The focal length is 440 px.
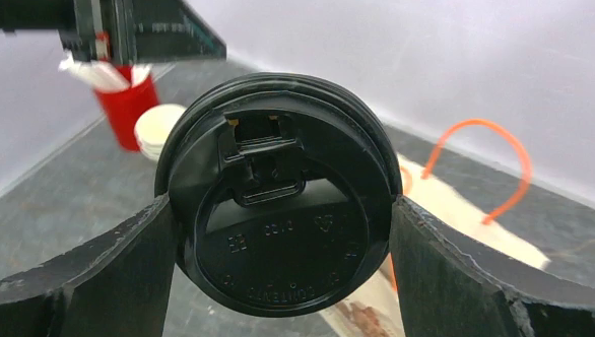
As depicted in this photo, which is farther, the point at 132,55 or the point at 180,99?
the point at 180,99

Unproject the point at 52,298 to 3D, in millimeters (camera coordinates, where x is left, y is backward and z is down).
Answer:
(38, -68, 20)

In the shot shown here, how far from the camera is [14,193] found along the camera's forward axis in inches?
31.35

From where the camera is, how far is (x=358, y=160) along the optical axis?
5.58 inches

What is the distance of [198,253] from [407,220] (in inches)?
2.68

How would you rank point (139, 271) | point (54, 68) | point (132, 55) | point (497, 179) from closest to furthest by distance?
point (139, 271) < point (132, 55) < point (497, 179) < point (54, 68)

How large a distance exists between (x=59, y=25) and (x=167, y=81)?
0.738 m

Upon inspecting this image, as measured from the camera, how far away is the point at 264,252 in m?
0.148

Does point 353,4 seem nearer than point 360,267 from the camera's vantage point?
No

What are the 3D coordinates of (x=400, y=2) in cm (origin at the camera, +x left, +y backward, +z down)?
(-17.3, -73.3, -28.0)

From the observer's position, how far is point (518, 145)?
77.9cm

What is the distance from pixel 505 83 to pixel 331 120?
682mm

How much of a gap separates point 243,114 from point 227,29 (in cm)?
94.2

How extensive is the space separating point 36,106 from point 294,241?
901 millimetres

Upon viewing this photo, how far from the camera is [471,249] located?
0.098m

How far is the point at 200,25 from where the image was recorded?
0.308 meters

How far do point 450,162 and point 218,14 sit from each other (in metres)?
0.606

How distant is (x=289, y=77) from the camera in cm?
14.6

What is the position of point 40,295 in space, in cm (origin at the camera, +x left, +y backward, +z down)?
(3.9, -6.6, 1.9)

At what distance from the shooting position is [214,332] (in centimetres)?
62.5

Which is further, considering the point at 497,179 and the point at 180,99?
the point at 180,99

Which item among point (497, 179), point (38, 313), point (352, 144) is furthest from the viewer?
point (497, 179)

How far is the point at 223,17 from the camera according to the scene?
0.996m
